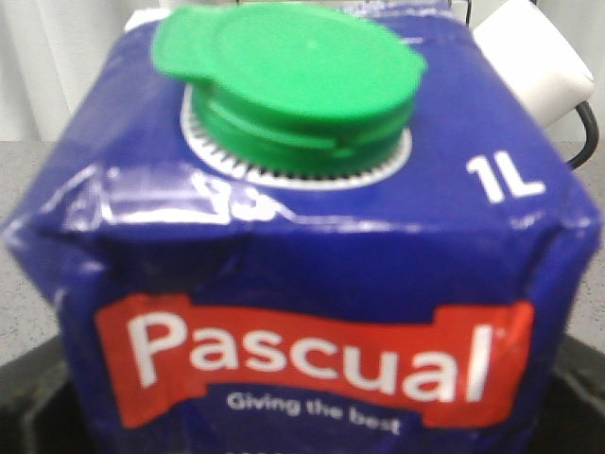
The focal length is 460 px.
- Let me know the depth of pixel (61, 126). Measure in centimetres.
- 54.9 cm
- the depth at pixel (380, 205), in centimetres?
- 5.1 cm
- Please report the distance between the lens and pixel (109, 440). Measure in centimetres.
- 6.8 cm
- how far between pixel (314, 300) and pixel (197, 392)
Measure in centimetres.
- 2.2 cm
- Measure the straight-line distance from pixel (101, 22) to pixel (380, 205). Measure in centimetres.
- 51.8 cm
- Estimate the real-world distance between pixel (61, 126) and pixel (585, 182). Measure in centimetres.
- 57.9 cm
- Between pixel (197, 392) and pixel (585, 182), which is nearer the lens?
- pixel (197, 392)
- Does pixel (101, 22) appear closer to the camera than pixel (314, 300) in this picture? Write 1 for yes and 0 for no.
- 0
